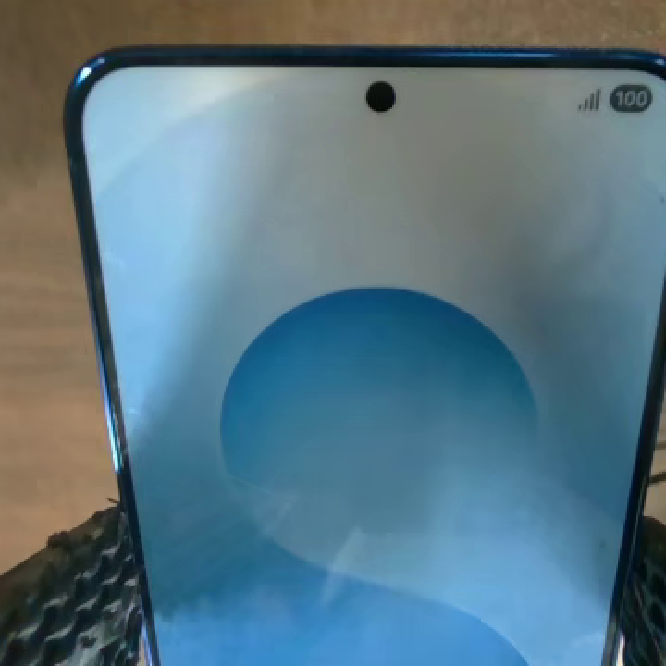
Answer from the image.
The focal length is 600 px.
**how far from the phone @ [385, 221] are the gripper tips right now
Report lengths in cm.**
5cm

